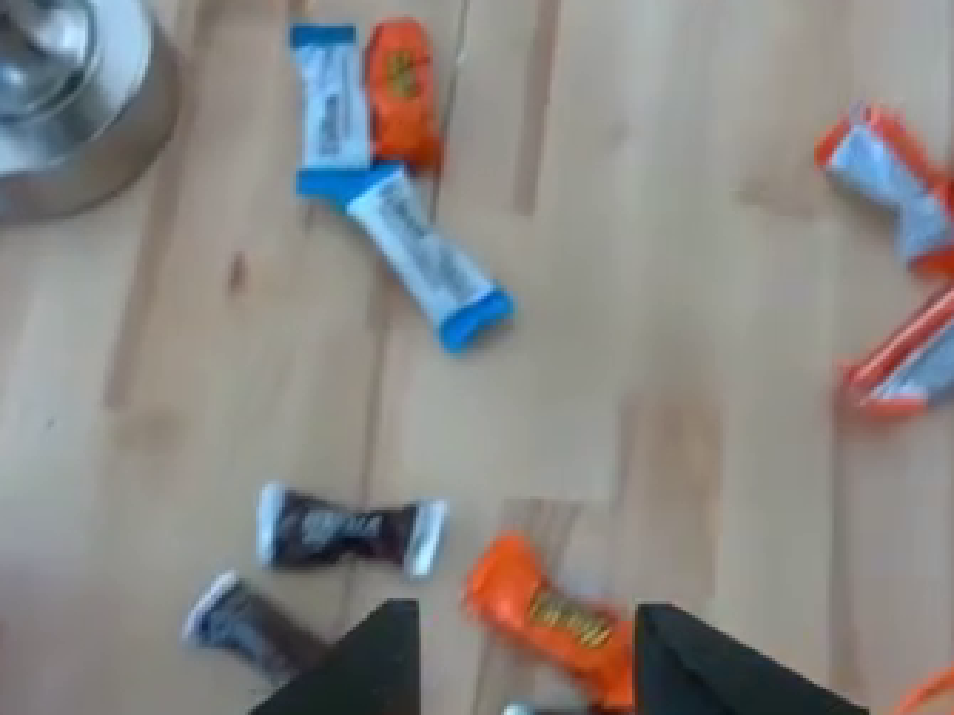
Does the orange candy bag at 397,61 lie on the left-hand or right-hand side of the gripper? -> I'm going with left.
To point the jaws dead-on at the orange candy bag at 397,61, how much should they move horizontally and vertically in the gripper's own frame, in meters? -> The gripper should go 0.034 m left and 0.092 m up.
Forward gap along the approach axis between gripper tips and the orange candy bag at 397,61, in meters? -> Something like 0.355 m.
